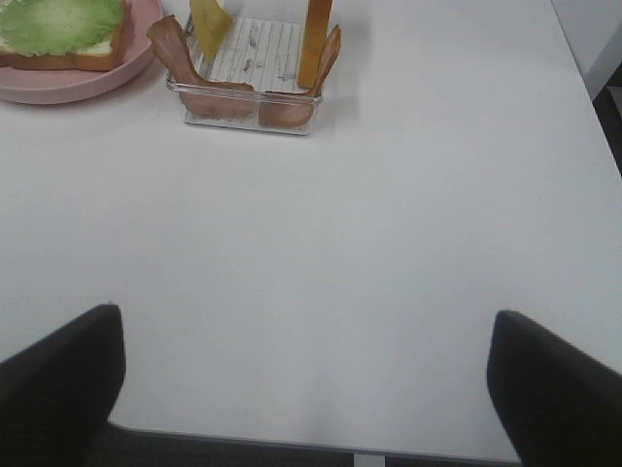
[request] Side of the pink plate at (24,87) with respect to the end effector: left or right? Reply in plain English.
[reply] To reach the pink plate, the hand has to go left.
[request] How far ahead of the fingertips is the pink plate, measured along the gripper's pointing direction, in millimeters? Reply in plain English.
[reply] The along-axis distance from the fingertips to the pink plate works out to 362 mm.
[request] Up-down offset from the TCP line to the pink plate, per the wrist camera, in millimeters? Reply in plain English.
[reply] From the hand camera's perspective, the pink plate is offset from the gripper centerline by 22 mm up.
